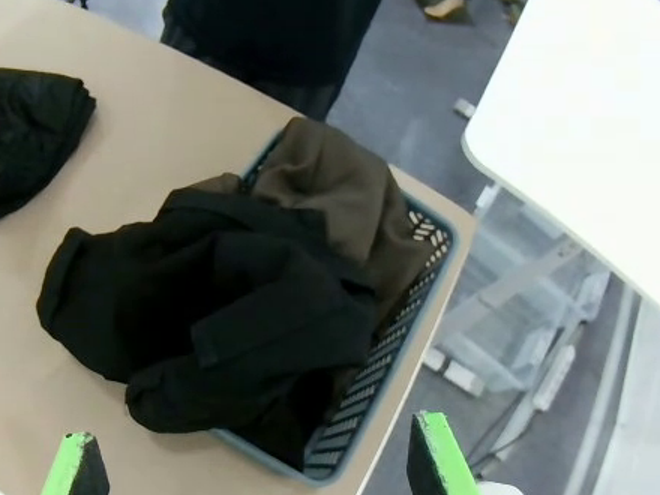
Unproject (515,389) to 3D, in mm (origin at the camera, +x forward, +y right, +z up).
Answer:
(1673, 611, -450)

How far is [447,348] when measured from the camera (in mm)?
1635

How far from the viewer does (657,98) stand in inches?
42.99

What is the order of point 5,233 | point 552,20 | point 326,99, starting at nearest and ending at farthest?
point 5,233 < point 326,99 < point 552,20

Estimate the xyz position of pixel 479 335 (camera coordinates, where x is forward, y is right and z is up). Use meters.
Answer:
(1.720, 0.489, -0.278)

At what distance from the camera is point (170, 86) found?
0.71 metres

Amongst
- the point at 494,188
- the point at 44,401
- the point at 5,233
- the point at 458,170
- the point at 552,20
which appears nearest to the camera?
the point at 44,401

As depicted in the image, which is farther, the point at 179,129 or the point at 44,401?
the point at 179,129

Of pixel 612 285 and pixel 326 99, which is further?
pixel 612 285

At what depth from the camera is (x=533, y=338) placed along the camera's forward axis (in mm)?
1688

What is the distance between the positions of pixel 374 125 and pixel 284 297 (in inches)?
66.41

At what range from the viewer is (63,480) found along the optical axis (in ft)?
0.33

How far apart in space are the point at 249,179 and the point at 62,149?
26.3 cm

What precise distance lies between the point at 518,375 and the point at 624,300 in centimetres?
72.5

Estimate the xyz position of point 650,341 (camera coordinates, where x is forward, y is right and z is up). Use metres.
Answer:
(1.737, 1.175, -0.314)

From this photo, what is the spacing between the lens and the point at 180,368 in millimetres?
335

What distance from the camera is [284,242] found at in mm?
388

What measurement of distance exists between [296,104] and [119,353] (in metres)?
0.66

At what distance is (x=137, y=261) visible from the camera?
403 millimetres

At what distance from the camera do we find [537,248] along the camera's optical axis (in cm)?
190.9

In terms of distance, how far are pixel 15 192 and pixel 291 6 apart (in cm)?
47.1

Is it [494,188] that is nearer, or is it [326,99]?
[326,99]

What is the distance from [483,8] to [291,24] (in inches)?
85.10
